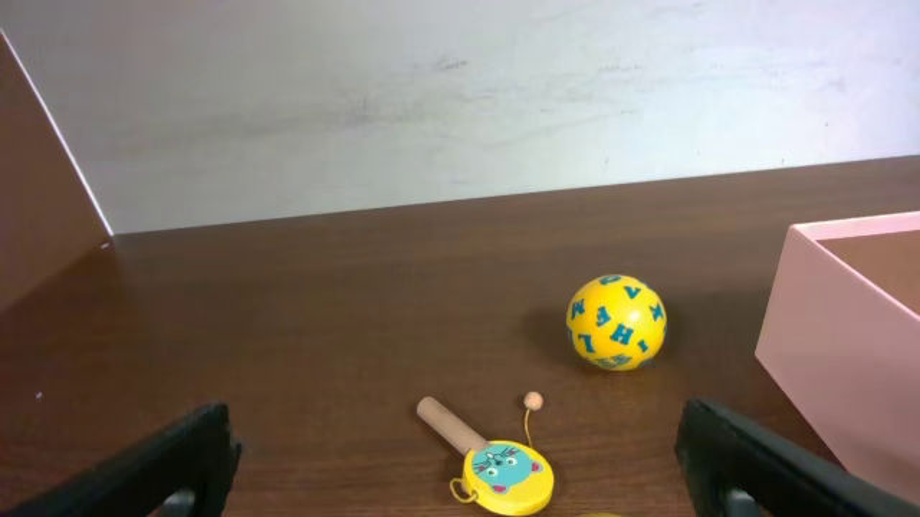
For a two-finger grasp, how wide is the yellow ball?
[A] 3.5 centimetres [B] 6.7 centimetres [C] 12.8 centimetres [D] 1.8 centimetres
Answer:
B
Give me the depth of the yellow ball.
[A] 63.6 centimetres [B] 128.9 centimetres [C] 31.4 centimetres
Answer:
C
